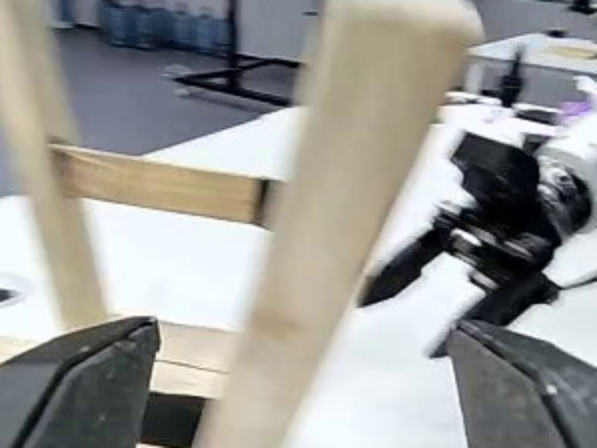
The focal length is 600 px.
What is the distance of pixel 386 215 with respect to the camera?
122 mm

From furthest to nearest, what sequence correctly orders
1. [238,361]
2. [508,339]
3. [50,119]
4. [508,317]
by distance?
[508,317] > [50,119] > [238,361] > [508,339]

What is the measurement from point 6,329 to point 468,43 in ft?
1.304

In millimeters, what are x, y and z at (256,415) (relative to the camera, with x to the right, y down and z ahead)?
(-11, 48, 148)

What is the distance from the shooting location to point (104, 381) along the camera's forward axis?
3.12 inches

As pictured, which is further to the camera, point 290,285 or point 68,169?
point 68,169

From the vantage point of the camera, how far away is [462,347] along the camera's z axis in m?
0.092

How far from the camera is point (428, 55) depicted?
0.105 meters

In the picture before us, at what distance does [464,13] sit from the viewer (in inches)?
4.13

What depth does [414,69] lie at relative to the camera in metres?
0.107

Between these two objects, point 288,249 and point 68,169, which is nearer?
point 288,249

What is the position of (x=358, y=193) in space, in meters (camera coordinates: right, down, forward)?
(0.012, -0.006, 0.119)

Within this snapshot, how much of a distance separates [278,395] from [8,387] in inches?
3.38

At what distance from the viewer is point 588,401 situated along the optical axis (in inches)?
2.55

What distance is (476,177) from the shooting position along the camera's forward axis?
33.0 centimetres

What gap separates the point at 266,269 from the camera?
0.425 ft

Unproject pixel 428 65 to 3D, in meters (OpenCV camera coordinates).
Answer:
(0.022, -0.026, 0.106)

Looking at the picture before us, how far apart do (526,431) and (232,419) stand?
97mm

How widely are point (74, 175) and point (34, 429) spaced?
0.178 m

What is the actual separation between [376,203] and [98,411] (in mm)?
66

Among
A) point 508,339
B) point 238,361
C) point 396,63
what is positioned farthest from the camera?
point 238,361

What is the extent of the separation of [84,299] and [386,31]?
7.34 inches

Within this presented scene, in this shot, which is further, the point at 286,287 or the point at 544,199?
the point at 544,199
